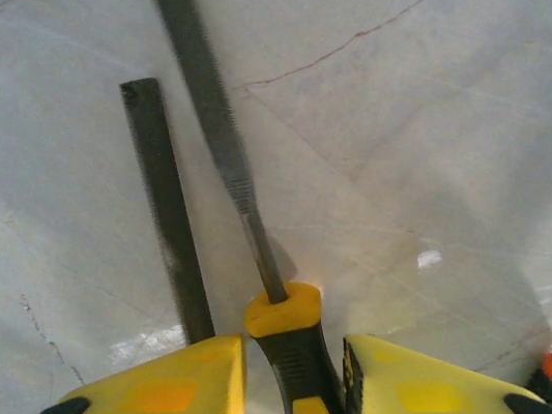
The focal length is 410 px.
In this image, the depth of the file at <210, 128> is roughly 7.9 centimeters.
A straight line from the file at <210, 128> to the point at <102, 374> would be 7.1 centimeters long.
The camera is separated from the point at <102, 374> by 10.5 centimeters.
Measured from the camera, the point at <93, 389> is 6.7 centimeters away.
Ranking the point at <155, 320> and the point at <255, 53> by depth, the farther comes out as the point at <155, 320>.
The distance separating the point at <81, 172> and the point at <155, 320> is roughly 3.8 centimeters.
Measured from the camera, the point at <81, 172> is 8.4 centimeters away.
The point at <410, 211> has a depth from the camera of 8.3 centimeters.
